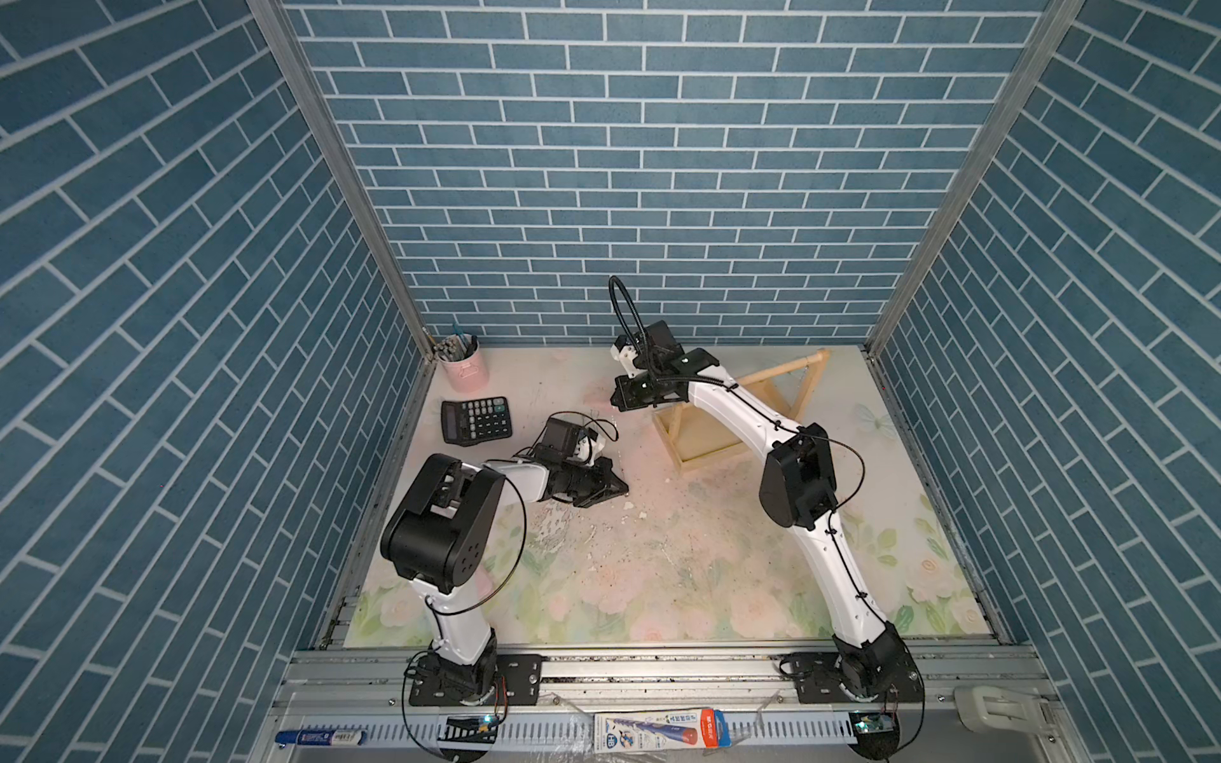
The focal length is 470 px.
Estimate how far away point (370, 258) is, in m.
1.013
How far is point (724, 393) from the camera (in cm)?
69.8
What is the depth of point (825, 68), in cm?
78.1
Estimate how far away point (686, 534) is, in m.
0.916
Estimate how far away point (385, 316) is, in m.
1.069
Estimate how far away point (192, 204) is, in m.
0.593
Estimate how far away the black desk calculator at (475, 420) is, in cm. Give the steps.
Actual size: about 14.7 cm
Opposite edges: (441, 425), (509, 416)
Apparent size = sqrt((509 - 441)^2 + (425 - 416)^2) = 69 px
Distance = focal length * actual size / apparent size = 470 * 14.7 / 69 = 100.1 cm
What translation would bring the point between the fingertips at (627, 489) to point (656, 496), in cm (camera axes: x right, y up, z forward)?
5.9, -2.0, 2.1
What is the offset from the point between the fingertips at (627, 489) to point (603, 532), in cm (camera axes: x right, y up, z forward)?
-4.7, -7.9, -2.6
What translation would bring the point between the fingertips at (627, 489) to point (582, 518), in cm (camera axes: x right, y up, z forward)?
-9.1, -5.6, -0.9
